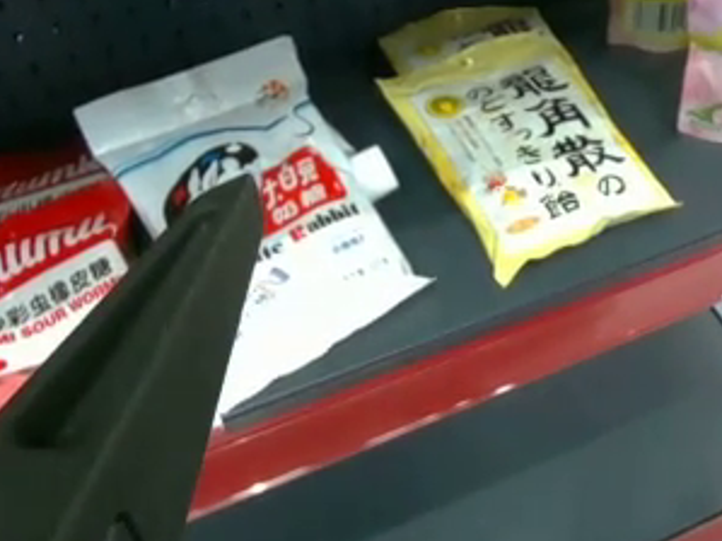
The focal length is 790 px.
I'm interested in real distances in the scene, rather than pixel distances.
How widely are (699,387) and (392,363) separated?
0.519 meters

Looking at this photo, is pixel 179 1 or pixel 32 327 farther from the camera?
pixel 179 1

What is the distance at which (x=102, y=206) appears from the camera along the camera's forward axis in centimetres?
48.9

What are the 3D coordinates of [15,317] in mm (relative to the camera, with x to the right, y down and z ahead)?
(-178, 24, 458)

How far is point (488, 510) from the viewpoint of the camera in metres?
0.780

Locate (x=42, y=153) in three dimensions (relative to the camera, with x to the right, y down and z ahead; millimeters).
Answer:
(-216, -82, 596)

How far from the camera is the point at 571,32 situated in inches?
24.18

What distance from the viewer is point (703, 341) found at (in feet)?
2.803

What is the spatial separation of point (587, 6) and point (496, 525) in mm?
496

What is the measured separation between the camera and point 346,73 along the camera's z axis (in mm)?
610

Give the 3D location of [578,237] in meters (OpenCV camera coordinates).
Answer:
(0.133, -0.019, 0.469)

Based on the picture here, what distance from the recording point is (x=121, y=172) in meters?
0.502

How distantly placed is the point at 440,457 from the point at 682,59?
18.26 inches

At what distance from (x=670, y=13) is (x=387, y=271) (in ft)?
1.015

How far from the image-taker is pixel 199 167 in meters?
0.494

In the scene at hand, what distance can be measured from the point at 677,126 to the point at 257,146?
11.38 inches

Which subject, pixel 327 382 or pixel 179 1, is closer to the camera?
pixel 327 382

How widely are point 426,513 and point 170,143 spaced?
0.459 metres

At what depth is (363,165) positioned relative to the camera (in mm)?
508

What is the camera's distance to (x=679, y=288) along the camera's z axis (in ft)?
1.564
